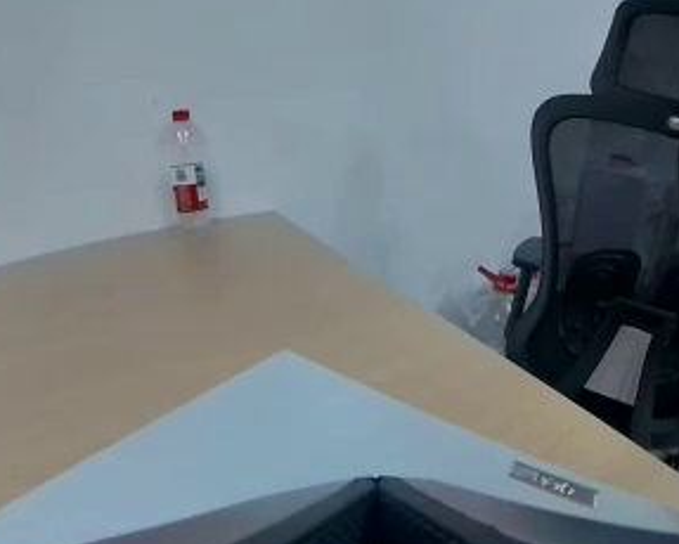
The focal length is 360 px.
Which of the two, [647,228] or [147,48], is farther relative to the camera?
[147,48]

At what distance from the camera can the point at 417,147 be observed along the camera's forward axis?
3.087ft

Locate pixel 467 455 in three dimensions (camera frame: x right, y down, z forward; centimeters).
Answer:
(7.9, 11.5, 19.6)

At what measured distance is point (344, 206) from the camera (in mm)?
902

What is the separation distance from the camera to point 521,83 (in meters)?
1.03

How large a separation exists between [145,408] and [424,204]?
2.992ft

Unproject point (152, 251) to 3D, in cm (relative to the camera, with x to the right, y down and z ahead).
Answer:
(-31.7, -3.7, 58.0)

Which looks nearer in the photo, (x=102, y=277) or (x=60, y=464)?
(x=60, y=464)

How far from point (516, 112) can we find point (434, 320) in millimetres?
1042

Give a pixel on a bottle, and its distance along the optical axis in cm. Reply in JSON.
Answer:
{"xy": [188, 164], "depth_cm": 65.3}

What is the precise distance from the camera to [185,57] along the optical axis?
2.086ft

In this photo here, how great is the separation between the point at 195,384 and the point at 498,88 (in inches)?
45.43

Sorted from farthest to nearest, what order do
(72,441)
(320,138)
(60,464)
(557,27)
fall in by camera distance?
1. (557,27)
2. (320,138)
3. (72,441)
4. (60,464)

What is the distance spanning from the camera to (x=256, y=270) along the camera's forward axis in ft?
1.61

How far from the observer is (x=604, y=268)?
0.59m

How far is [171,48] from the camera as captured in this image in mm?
618

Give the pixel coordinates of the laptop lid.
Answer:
[197,452]

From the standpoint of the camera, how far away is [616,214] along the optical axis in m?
0.53

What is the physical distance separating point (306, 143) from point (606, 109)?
23.81 inches
